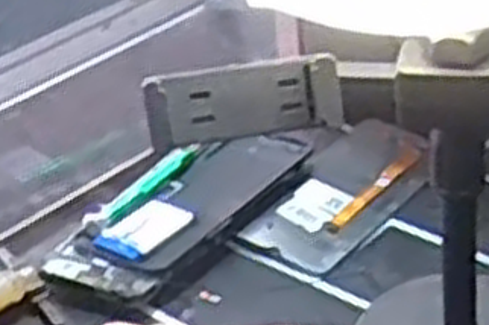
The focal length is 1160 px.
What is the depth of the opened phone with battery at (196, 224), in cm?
67.2
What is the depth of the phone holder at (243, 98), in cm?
46.0
